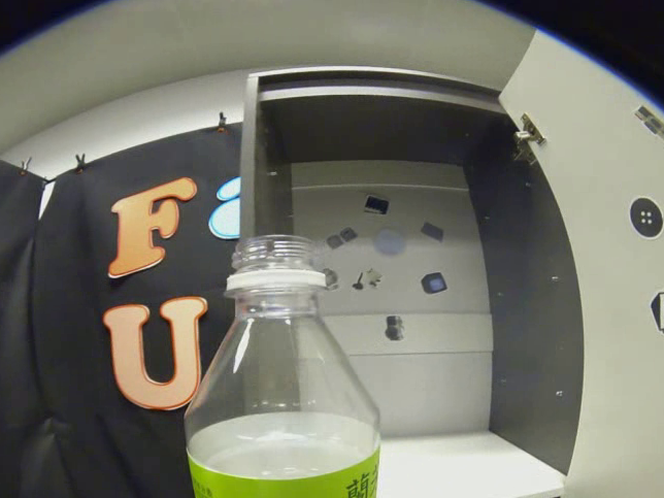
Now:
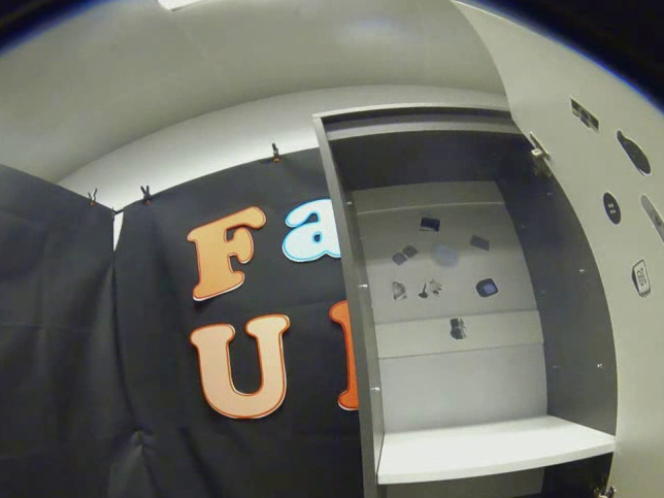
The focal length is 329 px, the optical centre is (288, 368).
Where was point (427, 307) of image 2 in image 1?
[361, 300]
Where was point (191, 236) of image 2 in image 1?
[115, 207]
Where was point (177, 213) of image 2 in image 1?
[107, 183]
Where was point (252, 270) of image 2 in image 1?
[173, 246]
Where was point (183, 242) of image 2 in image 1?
[106, 214]
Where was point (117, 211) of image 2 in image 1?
[48, 181]
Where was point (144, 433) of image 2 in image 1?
[57, 421]
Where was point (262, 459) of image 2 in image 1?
[175, 454]
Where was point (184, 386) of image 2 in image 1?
[97, 370]
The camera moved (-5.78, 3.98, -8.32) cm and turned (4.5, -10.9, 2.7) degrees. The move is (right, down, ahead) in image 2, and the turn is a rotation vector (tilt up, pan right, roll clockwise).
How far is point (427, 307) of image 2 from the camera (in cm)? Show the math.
Match in image 1: (361, 300)
Lens distortion: too large to triangulate
Depth: about 61.2 cm
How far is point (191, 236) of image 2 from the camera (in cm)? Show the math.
Match in image 1: (115, 207)
Lens distortion: too large to triangulate
Depth: about 100.6 cm
